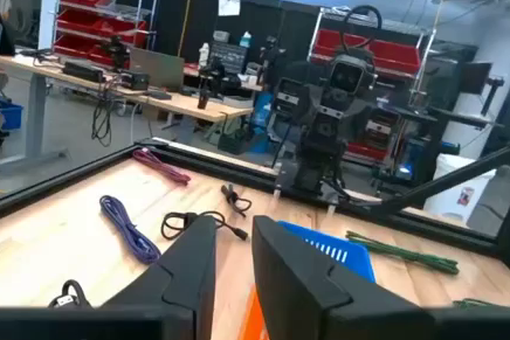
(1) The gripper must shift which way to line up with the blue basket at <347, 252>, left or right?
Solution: Right
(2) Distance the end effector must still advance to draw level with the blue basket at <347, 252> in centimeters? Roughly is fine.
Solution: 32 cm
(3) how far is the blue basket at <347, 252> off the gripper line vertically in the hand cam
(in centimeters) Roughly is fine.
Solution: 21 cm down
